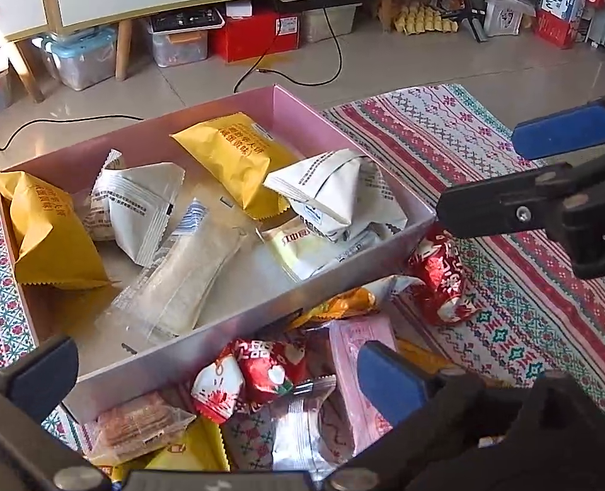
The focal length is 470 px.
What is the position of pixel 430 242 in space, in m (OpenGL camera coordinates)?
(0.084, 0.002, -0.300)

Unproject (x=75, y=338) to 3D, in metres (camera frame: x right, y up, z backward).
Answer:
(-0.133, -0.057, -0.253)

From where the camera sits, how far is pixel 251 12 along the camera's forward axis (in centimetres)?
113.3

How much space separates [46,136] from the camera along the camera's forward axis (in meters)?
0.912

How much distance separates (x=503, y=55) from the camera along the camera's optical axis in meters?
1.504

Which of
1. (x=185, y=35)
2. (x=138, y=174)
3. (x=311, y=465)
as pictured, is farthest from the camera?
(x=185, y=35)

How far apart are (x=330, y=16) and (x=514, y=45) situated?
0.829 m

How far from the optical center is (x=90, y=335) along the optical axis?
25.6cm

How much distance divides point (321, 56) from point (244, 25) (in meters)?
0.245

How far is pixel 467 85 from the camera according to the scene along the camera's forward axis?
4.230 feet

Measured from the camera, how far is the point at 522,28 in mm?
1714

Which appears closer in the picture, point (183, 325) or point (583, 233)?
point (583, 233)

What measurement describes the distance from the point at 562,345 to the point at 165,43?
44.19 inches

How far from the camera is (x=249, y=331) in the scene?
246 millimetres

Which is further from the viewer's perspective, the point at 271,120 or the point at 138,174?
the point at 271,120

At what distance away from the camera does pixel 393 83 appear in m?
1.207

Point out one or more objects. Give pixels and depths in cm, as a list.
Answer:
- pink cardboard box (297, 118): 38.9 cm

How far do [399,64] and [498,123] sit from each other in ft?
2.976
